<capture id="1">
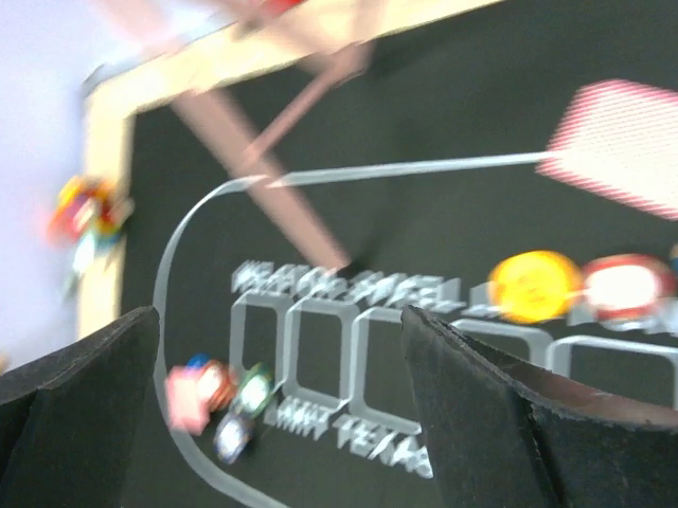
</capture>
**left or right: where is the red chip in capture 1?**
right

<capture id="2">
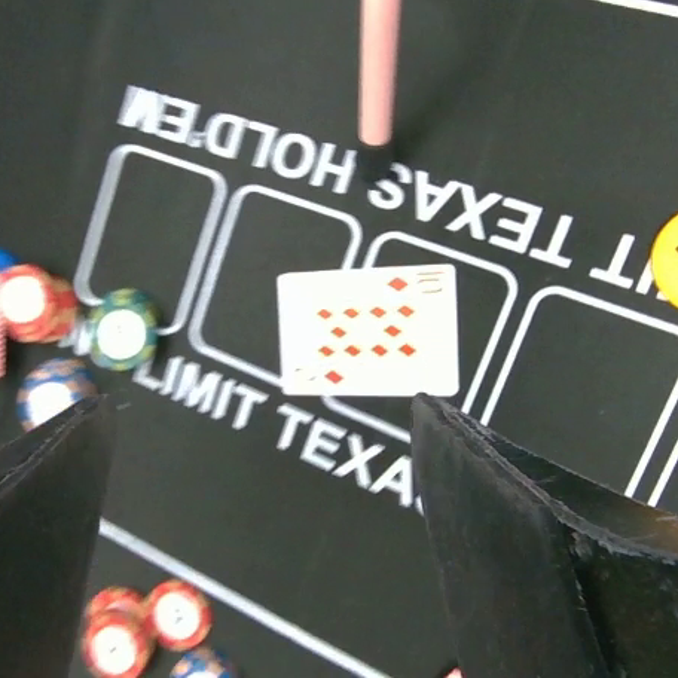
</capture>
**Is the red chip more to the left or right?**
left

